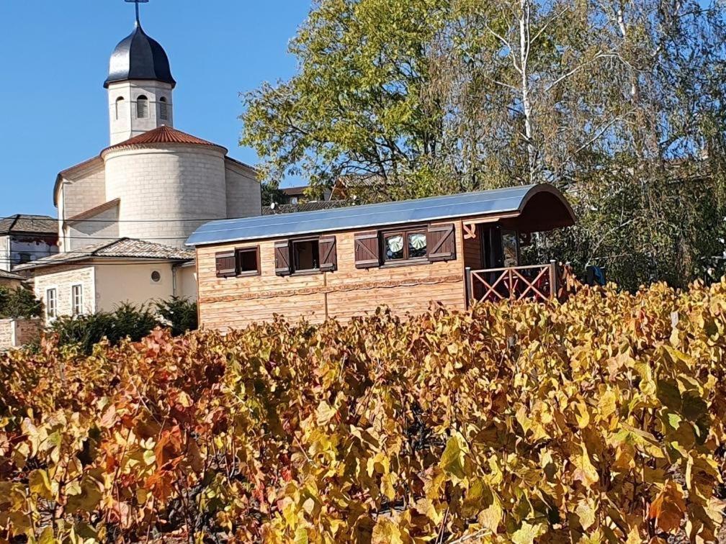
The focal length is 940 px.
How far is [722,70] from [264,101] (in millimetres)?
17164

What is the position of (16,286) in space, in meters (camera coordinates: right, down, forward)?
(-16.66, 0.68, 45.22)

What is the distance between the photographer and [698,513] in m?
3.50

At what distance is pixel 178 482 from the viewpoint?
516 cm

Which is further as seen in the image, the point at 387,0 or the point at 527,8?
the point at 387,0

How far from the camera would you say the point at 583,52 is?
82.6ft

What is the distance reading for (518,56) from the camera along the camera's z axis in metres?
27.5

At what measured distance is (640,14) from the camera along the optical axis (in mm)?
24984

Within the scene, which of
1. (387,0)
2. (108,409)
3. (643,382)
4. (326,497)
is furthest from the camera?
(387,0)

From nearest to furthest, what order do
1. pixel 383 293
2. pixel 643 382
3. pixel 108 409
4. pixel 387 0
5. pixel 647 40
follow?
1. pixel 643 382
2. pixel 108 409
3. pixel 383 293
4. pixel 647 40
5. pixel 387 0

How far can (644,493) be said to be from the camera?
148 inches

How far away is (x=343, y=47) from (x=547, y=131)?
1319 centimetres

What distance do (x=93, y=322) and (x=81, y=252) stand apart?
11456mm

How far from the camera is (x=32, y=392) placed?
8.48 meters

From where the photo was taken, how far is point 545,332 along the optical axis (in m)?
8.42

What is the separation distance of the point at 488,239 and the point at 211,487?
56.8 ft

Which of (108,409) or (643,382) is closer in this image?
(643,382)

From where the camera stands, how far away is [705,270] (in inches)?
998

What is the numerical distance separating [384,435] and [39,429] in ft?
5.07

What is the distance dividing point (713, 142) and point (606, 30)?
4105 millimetres

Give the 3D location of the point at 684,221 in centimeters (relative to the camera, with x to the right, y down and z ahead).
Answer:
(851, -132, 2484)

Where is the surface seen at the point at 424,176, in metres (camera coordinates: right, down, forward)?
(1.98, -3.07, 30.27)

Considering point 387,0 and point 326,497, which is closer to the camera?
point 326,497
